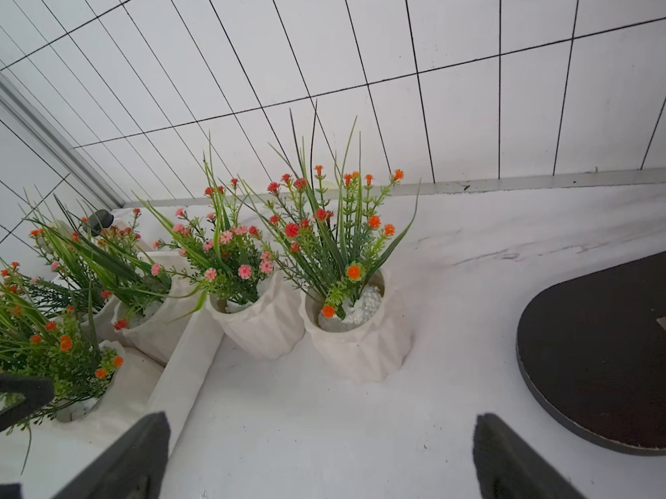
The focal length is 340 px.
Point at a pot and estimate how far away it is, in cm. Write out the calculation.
Pixel: (365, 353)
Endpoints: (314, 345), (405, 317)
Apparent span = √((405 - 314)² + (345 - 317)²) = 95 px
Actual span ≈ 7.9 cm
Distance = focal length × actual span / apparent span = 340 × 7.9 / 95 = 28.3 cm
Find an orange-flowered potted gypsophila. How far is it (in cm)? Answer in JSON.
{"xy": [335, 238], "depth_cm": 25.9}
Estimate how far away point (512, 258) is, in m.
0.334
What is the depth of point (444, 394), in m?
0.283
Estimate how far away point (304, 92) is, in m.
0.427
